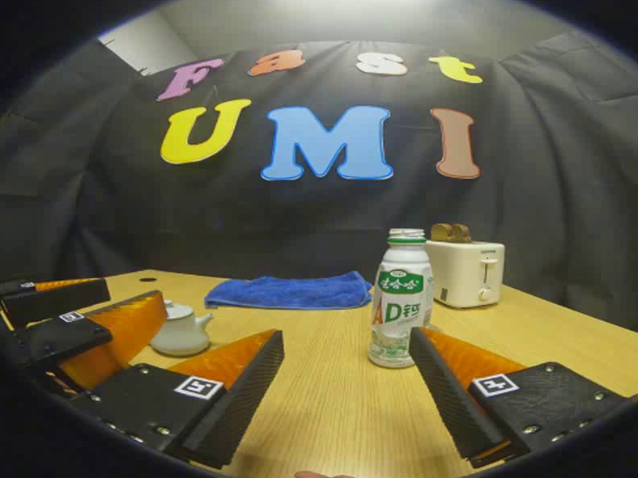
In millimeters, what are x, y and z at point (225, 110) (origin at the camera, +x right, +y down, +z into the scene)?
(-313, -488, 648)

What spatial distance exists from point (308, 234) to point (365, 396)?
1.675 feet

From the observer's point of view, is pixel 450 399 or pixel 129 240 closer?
pixel 450 399

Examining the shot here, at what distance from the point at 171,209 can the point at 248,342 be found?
0.747 m

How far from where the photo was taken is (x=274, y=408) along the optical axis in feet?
0.524

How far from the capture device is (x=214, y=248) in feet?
2.229

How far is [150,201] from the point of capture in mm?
670

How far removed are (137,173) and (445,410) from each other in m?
0.959

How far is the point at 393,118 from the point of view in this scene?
61.9 centimetres

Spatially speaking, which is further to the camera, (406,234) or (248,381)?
(406,234)

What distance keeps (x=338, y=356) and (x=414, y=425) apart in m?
0.150

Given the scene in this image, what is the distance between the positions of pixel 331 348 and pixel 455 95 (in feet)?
3.054

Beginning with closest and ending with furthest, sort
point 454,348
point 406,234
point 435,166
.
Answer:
point 454,348
point 406,234
point 435,166

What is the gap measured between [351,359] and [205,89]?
1.022 metres

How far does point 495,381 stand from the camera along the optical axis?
5.7cm

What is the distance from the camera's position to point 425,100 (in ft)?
1.987

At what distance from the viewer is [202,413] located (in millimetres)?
50

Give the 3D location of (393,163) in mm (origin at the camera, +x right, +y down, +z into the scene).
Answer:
(203, -239, 625)

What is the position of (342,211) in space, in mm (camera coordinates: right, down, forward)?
(62, -82, 640)

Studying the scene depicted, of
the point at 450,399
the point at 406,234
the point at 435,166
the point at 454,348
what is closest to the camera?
the point at 450,399

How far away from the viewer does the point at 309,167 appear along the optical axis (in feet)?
2.093

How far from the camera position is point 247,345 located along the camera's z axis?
4.72 inches

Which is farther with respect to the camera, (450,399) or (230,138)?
(230,138)
